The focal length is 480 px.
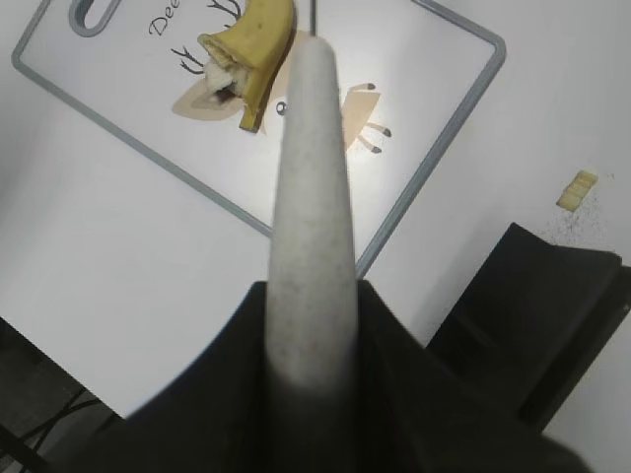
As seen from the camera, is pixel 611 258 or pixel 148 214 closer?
pixel 611 258

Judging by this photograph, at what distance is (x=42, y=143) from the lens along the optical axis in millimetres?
444

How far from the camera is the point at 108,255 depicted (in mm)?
430

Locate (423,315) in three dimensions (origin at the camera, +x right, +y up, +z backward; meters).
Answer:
(0.082, -0.076, -0.375)

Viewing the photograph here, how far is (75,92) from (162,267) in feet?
0.579

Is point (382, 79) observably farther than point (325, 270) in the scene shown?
Yes

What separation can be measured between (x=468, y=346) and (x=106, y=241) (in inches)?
12.30

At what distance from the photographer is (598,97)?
0.350 m

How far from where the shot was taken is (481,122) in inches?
14.45

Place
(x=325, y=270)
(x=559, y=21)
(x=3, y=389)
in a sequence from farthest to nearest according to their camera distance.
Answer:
(x=3, y=389) → (x=559, y=21) → (x=325, y=270)

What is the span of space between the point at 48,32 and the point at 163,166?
167 mm

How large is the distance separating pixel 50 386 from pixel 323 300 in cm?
130.6

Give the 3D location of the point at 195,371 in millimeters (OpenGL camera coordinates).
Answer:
(-20, -25, -79)

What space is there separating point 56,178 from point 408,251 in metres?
0.319

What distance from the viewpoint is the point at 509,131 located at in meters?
0.363

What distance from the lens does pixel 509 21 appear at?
363 mm

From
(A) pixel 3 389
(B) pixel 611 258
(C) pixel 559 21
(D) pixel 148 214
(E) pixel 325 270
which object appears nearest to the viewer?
(E) pixel 325 270

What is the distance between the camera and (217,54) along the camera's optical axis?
1.218 feet

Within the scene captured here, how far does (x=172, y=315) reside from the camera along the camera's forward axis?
41.7 centimetres

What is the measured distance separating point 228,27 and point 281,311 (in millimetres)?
362

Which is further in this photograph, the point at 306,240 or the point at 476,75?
the point at 476,75

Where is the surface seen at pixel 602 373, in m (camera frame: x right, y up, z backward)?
(0.204, -0.112, -0.349)

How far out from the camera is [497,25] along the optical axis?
364 millimetres
